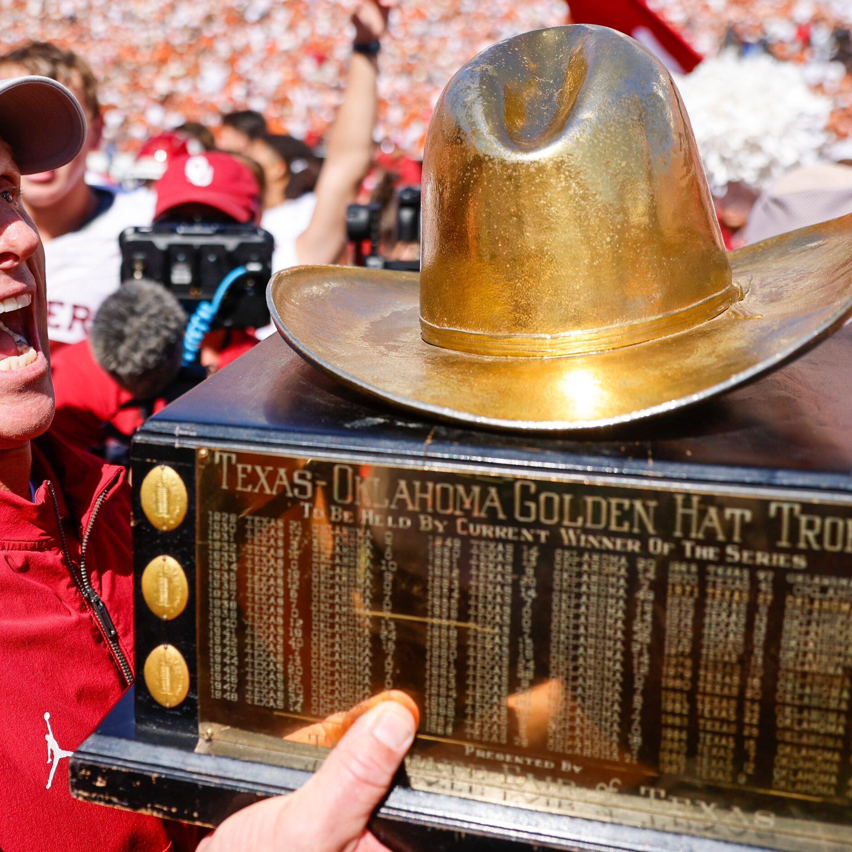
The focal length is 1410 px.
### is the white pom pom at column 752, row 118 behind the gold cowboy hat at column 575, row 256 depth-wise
Yep

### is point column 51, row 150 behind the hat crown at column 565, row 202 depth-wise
Yep

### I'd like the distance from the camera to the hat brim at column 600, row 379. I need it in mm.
Somewhere near 737 mm.

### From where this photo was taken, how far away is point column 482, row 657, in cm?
Looks like 74.2 cm.

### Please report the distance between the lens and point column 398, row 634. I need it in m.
About 0.751 m.

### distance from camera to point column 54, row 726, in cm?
That's 79.8 cm.

